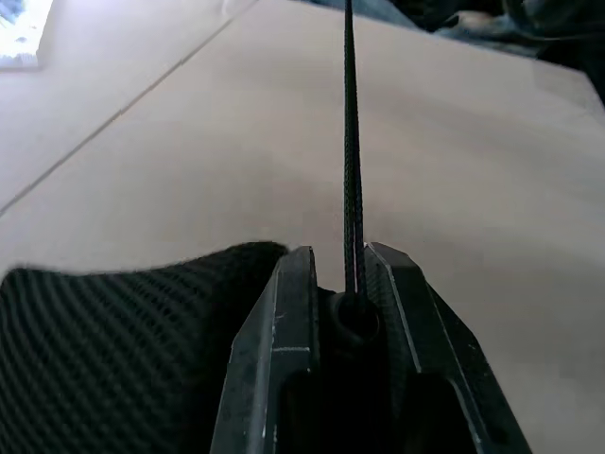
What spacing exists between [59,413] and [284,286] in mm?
65

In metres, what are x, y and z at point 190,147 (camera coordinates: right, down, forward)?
(-0.076, -0.054, 0.250)

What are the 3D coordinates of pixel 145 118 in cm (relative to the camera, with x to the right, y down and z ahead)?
(-11.4, -7.8, 26.4)

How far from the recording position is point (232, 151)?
0.25 metres

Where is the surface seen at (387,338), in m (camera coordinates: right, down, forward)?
(0.015, 0.020, 0.068)

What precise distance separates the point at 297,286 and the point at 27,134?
0.828 feet

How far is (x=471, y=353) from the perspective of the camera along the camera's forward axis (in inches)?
2.44

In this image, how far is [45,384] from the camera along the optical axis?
92 mm

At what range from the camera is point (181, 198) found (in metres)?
0.22

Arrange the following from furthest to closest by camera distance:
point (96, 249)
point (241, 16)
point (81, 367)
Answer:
point (241, 16) → point (96, 249) → point (81, 367)

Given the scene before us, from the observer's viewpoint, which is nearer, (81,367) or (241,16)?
(81,367)

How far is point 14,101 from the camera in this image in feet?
0.84

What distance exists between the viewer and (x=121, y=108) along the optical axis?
26.8 centimetres

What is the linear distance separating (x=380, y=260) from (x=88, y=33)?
1.229 ft

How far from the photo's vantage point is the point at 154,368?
0.08m

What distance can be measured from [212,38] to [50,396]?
35.4 cm

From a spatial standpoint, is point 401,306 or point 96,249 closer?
point 401,306

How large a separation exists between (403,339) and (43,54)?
14.38 inches

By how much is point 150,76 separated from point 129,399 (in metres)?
0.28

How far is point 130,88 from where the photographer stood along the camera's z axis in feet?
0.94

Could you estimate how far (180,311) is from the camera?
9.0cm

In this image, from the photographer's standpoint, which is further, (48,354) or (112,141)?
(112,141)

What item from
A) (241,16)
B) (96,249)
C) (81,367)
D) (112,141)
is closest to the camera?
(81,367)
